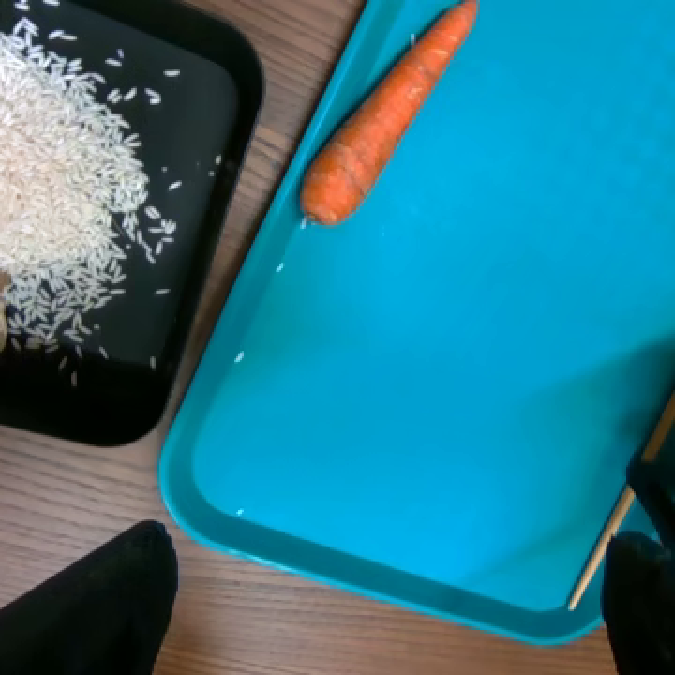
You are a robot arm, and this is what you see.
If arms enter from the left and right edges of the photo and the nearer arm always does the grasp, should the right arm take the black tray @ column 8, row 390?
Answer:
No
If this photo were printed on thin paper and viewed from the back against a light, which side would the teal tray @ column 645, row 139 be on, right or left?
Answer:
Left
